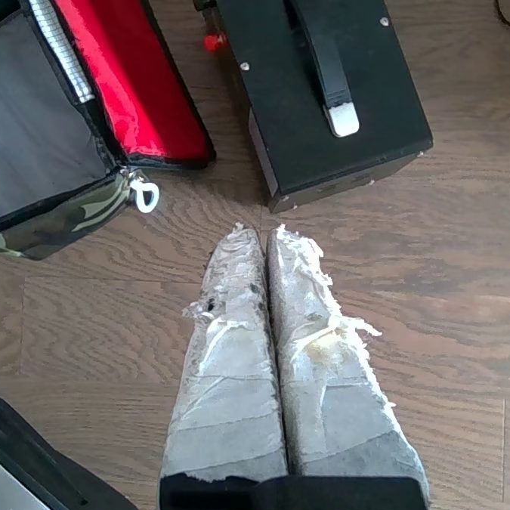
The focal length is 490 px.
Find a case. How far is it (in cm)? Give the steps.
Pixel: (340, 152)
Opposite edges: (249, 105), (407, 64)
Size in the image = sqrt((407 - 249)**2 + (105 - 64)**2) = 163 px
Real size ~ 16.1 cm
Depth = focal length * real size / size in the image = 490 * 16.1 / 163 = 48.4 cm
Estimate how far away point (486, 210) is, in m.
0.616
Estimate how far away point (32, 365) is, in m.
0.615
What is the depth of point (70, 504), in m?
0.390
